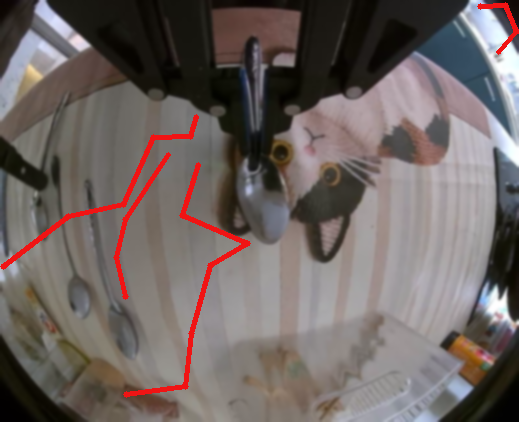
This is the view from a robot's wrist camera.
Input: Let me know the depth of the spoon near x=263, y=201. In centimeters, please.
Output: 11.9 cm.
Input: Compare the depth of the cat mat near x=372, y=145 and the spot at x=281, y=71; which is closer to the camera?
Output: The spot at x=281, y=71.
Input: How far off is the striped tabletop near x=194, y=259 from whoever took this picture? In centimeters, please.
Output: 12.9 cm.
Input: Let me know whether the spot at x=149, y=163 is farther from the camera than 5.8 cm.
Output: Yes.
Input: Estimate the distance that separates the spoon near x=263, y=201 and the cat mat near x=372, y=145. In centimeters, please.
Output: 9.9 cm.
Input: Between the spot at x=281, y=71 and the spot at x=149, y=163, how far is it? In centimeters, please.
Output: 10.6 cm.
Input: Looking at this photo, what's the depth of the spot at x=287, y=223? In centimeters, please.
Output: 12.5 cm.
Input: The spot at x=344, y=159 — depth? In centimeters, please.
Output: 13.2 cm.
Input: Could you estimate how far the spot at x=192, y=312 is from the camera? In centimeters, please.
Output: 13.1 cm.
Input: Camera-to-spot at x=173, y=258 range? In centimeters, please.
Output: 12.8 cm.
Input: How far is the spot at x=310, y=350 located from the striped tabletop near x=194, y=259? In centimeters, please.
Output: 11.2 cm.
